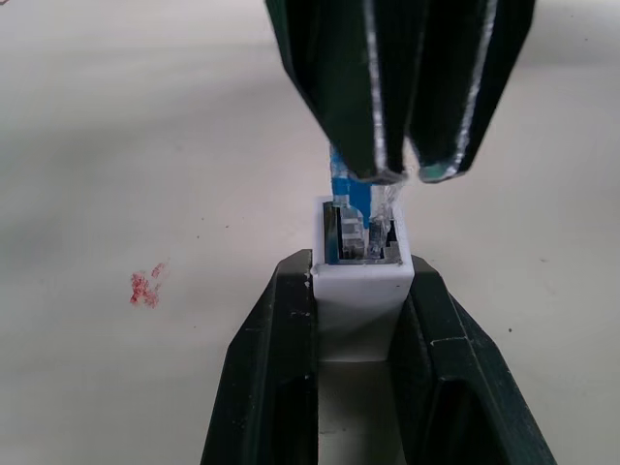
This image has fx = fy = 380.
Where in the image do you see the white coupler, and how far from the camera (in centimeters)?
(359, 286), 7 centimeters

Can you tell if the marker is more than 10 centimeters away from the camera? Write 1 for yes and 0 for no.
can't see any marker

From this vantage point, how far off is the spot at (400, 351)? Round it.
7 centimeters

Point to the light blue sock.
not in view

